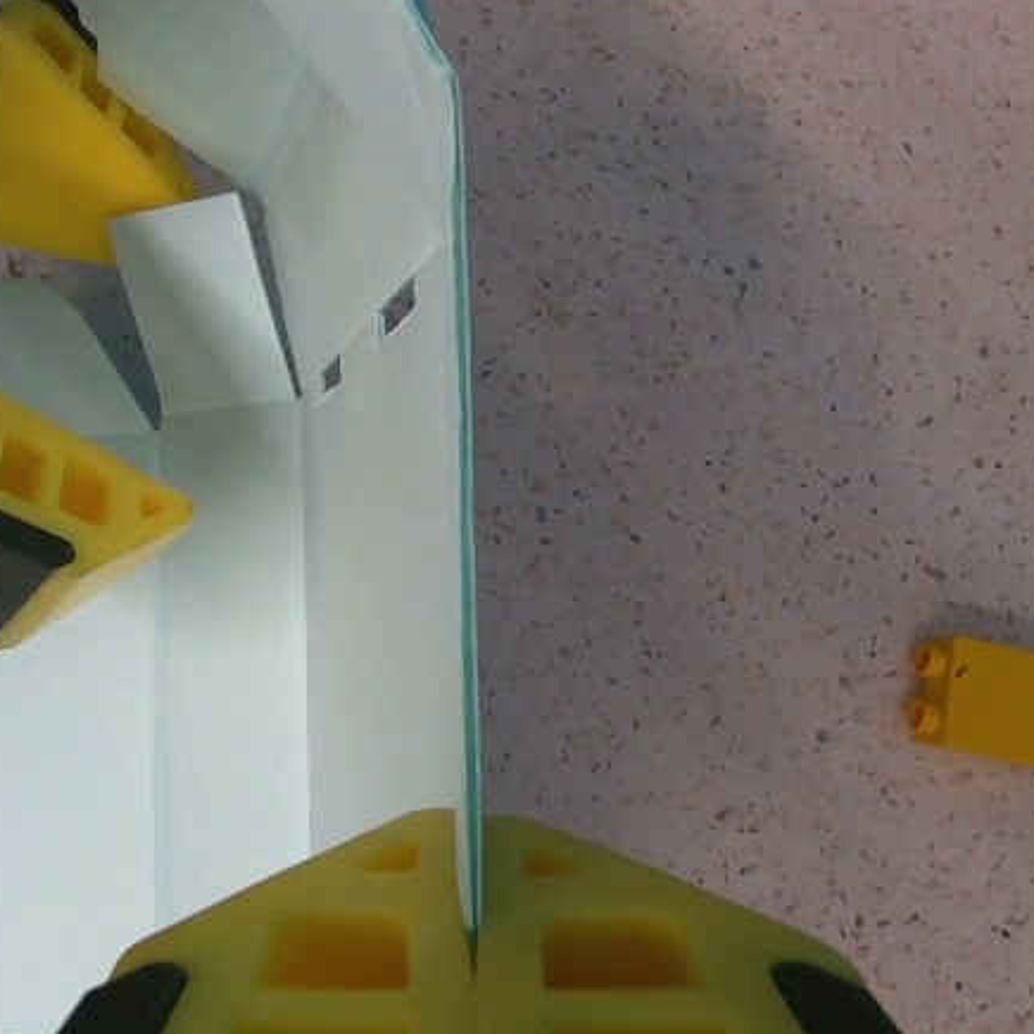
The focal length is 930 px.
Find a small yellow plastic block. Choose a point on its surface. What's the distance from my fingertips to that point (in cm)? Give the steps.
Where the fingertips would meet: pixel (476, 861), depth ≈ 9.3 cm
Small yellow plastic block: pixel (999, 702), depth ≈ 25.7 cm
Forward = object depth - fingertip depth = 25.7 - 9.3 = 16.4 cm
Right of the fingertips ≈ 14.8 cm
Down from the fingertips ≈ 1.7 cm
Total distance = sqrt(forward^2 + right^2 + down^2) = sqrt(16.4^2 + 14.8^2 + 1.7^2) = 22.2 cm
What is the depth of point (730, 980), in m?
0.061
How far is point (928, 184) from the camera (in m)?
0.301
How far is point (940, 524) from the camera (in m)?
0.281
